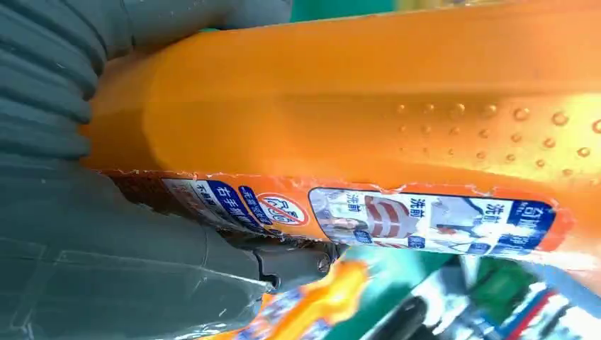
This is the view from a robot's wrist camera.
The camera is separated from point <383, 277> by 23.7 in.
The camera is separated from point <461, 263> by 29.3 in.
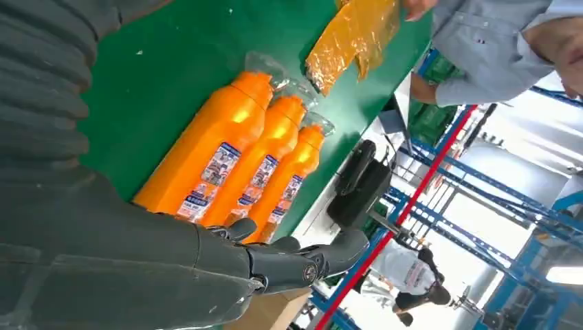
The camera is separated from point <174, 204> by 13.0 in.
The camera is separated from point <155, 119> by 12.8 in.
